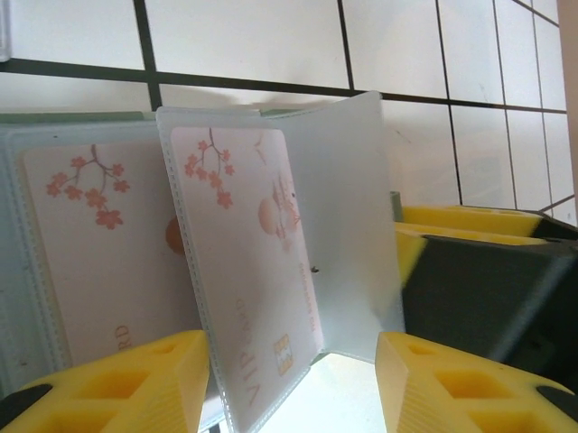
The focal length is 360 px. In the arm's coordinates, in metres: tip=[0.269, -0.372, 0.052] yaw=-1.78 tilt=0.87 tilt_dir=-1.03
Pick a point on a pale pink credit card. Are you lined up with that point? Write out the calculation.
Pale pink credit card: at (243, 262)
Where the gripper would land, going straight down: (257, 336)
Gap right in the picture ≈ -0.005 m
Gap up in the picture ≈ 0.022 m
Picture right, in the arm's axes = (cos(yaw), sin(yaw)) = (cos(-1.78), sin(-1.78)) = (-0.208, -0.978)
Picture up, in the arm's axes = (-sin(yaw), cos(yaw)) = (0.978, -0.208)
Move = gap right × picture right + gap up × picture up = -0.005 × (-0.208, -0.978) + 0.022 × (0.978, -0.208) = (0.023, 0.000) m
New position = tip + move = (0.269, -0.372) + (0.023, 0.000) = (0.292, -0.372) m
Length of the move = √(0.023² + 0.000²) = 0.023 m
Lined up (within 0.02 m)? 0.023 ≥ 0.02, so no
